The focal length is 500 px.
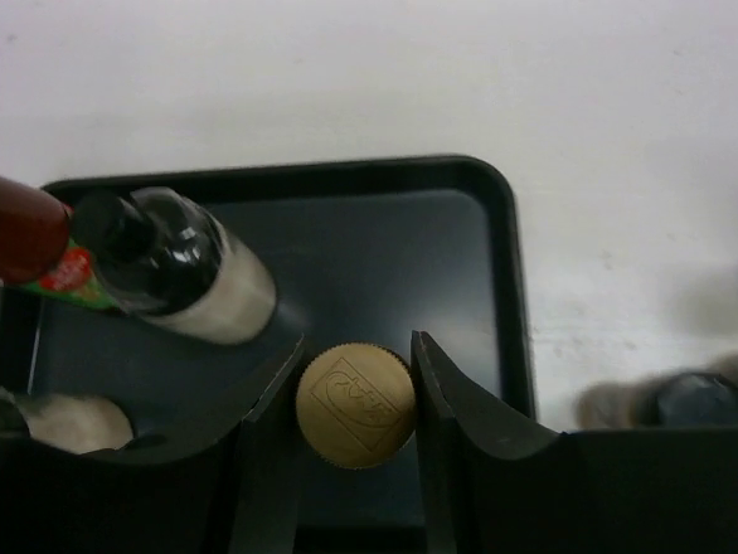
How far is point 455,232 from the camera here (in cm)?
33.2

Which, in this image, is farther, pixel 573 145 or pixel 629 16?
pixel 629 16

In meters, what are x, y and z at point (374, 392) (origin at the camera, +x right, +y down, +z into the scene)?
(0.001, 0.025, 0.107)

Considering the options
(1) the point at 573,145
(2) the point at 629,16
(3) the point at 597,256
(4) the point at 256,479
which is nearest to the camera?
(4) the point at 256,479

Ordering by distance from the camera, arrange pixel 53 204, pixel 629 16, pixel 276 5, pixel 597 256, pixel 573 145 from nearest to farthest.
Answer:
1. pixel 53 204
2. pixel 597 256
3. pixel 573 145
4. pixel 629 16
5. pixel 276 5

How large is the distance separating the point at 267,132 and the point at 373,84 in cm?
8.6

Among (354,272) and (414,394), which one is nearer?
(414,394)

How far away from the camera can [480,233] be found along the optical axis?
0.330 meters

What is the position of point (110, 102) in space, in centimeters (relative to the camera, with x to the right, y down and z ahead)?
(-20.1, -13.6, 38.7)

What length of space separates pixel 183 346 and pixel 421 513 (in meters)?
0.184

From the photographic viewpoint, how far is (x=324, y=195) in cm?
34.6

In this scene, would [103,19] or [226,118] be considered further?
[103,19]

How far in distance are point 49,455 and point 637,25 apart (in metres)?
0.440

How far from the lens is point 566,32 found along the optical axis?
0.365 meters

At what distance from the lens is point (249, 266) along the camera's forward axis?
0.285m

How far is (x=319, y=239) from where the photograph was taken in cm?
34.0

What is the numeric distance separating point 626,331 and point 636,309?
0.053ft

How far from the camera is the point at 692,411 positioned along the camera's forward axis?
192mm

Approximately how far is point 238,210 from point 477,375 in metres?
0.198

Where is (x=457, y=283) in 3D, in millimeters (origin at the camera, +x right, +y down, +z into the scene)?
(58, 5, 322)

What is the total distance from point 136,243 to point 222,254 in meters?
0.044

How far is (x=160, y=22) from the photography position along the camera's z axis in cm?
40.3

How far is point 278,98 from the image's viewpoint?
37.3 cm
